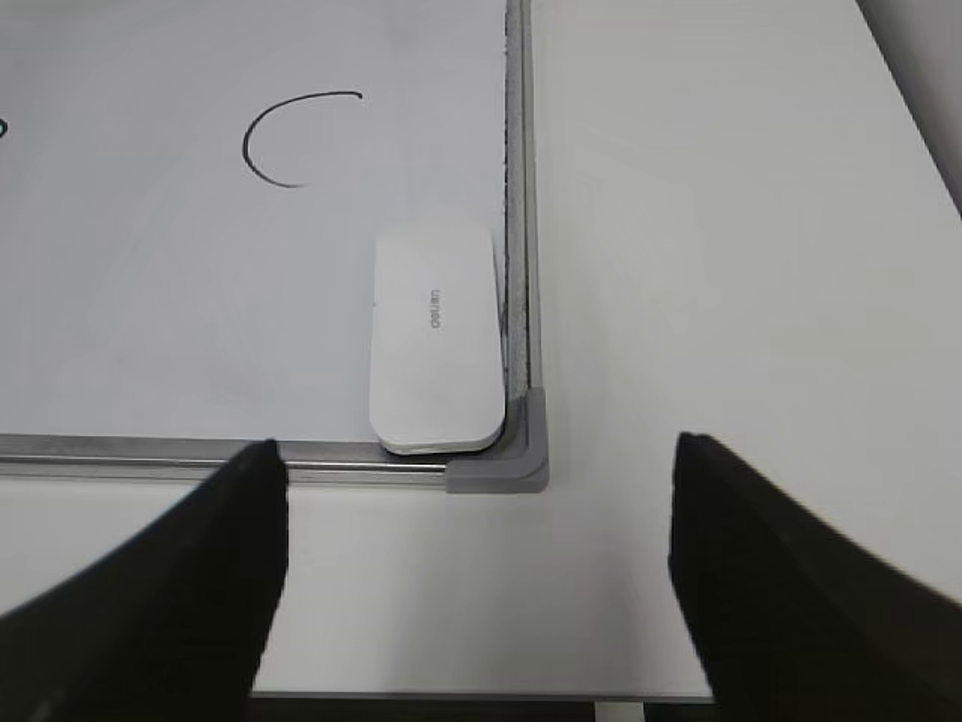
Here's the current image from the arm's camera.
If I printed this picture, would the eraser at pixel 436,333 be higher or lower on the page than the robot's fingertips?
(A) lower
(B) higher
B

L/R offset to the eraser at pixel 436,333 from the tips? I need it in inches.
0.6 inches to the left.

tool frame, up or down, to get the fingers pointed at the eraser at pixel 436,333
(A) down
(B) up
A

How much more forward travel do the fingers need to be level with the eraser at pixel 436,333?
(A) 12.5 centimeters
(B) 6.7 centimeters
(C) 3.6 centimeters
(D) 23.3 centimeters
D

